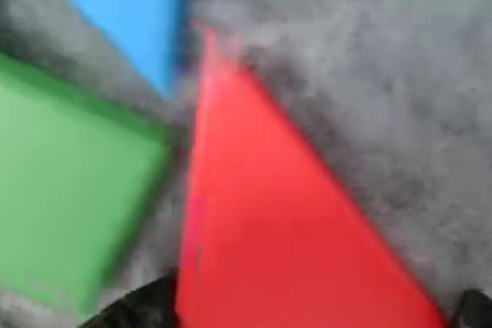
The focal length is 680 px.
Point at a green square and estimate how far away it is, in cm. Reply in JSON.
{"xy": [26, 179], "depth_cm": 10.1}
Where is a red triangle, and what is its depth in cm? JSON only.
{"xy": [304, 318], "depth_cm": 11.5}
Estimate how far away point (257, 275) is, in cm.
11.1
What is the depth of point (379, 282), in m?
0.112
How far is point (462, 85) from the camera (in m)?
0.101
